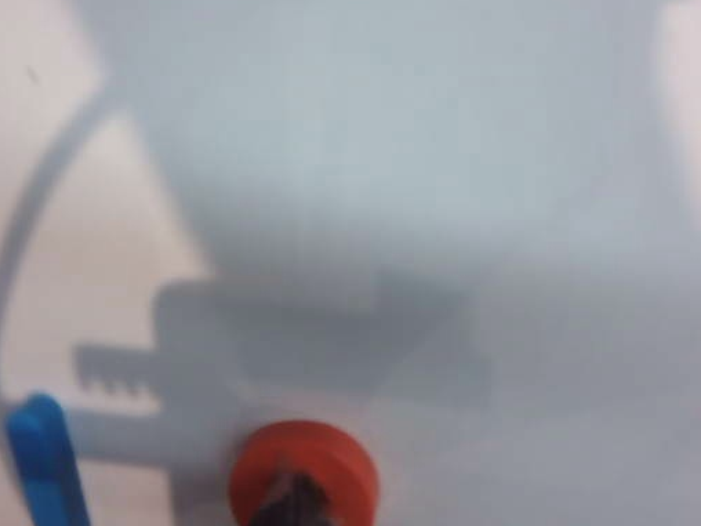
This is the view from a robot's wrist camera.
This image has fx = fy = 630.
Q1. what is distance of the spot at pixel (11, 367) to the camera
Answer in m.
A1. 0.103

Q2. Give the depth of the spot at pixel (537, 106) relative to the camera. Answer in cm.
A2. 7.7

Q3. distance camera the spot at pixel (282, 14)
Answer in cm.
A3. 7.7

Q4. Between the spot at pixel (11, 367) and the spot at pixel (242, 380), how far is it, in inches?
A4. 1.5

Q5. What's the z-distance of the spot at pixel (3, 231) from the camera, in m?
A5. 0.093

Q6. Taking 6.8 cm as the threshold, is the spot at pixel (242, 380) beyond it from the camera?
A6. Yes.

